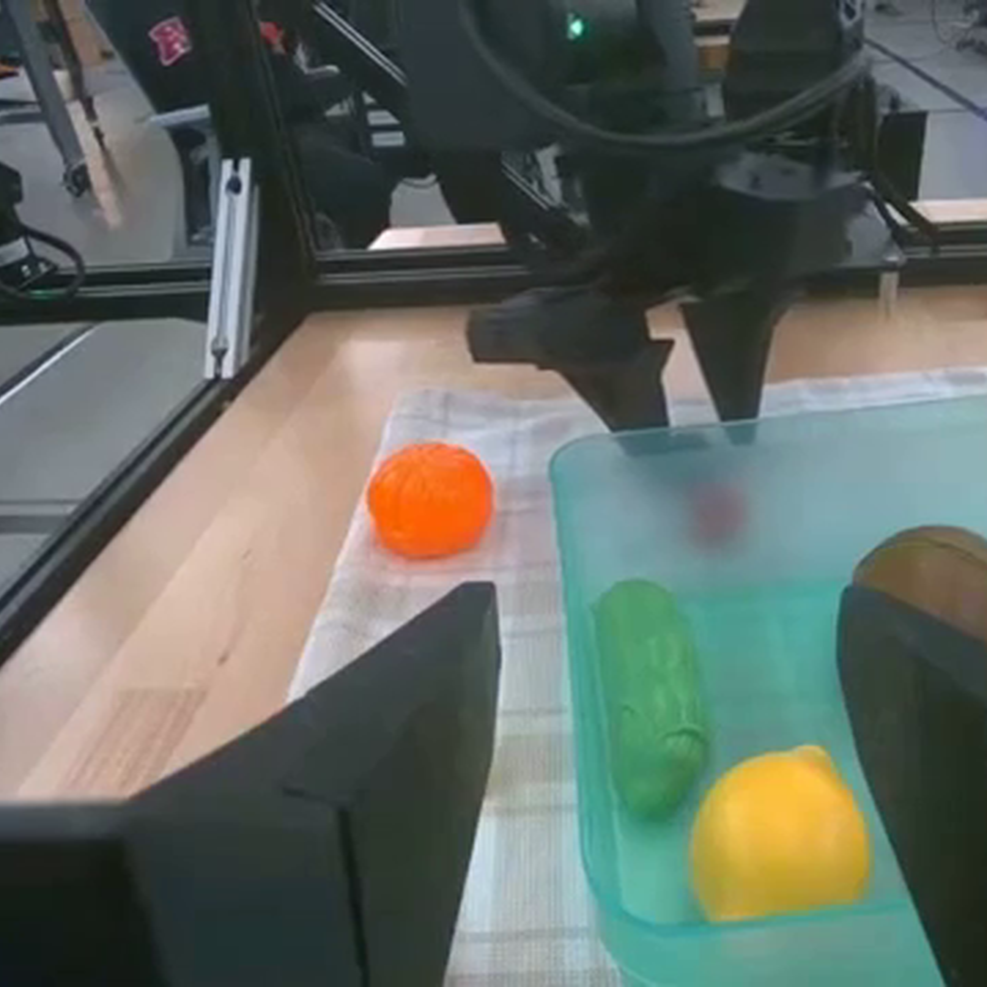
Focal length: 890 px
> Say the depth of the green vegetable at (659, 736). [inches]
10.0 inches or so.
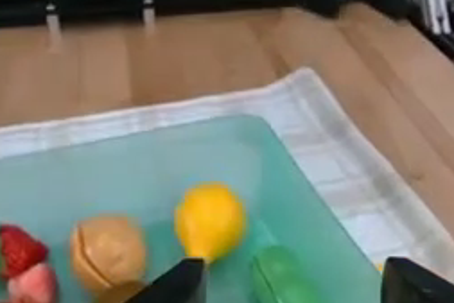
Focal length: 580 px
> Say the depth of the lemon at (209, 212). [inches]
13.5 inches or so.
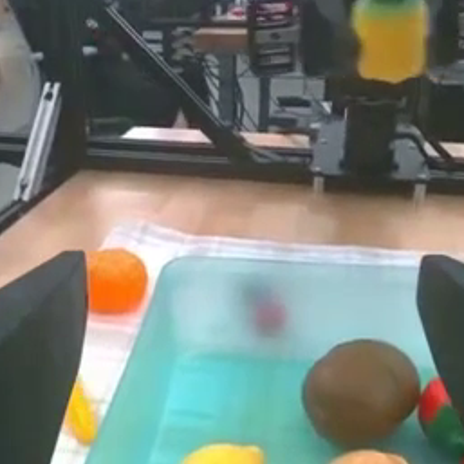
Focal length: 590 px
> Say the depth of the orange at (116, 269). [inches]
16.8 inches or so.
